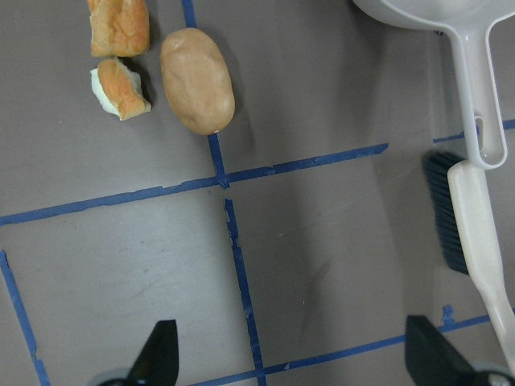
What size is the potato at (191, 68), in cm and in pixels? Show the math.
Real size ≈ 9.2 cm
Edge pixels: (179, 30), (213, 133)
Size in pixels = √((213 - 179)² + (133 - 30)²) = 108 px
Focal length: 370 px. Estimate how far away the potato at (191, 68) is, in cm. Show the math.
Distance = focal length × real size / size in pixels = 370 × 9.2 / 108 = 31.5 cm
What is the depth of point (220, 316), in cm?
42.5
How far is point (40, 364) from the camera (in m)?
0.411
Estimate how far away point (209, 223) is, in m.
0.401
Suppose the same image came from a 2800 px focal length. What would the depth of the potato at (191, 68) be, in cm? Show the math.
Distance = focal length × real size / size in pixels = 2800 × 9.2 / 108 = 238.5 cm
